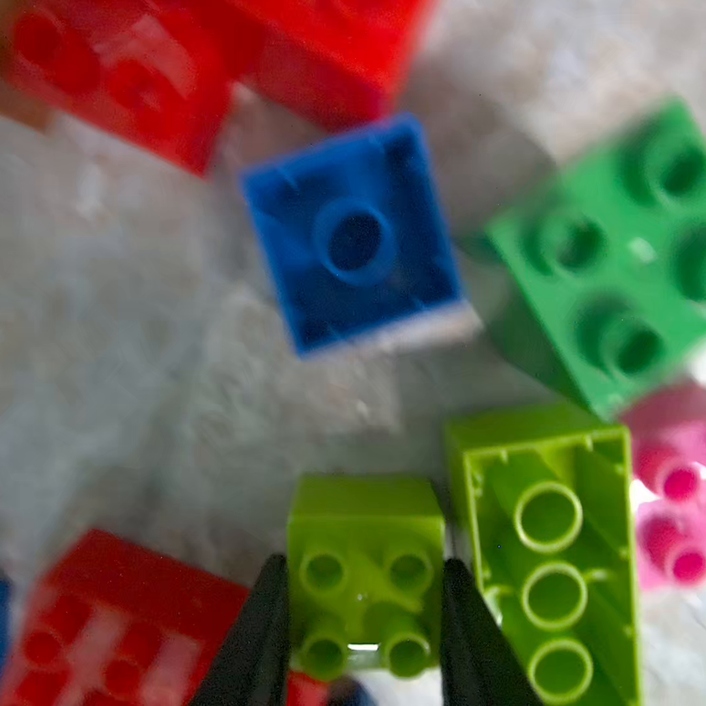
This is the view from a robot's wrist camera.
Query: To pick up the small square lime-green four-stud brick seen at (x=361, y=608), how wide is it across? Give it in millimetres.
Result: 31 mm.
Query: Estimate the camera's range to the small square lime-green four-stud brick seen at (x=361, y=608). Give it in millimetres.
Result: 88 mm.
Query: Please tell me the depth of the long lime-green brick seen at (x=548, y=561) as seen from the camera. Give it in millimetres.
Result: 93 mm.
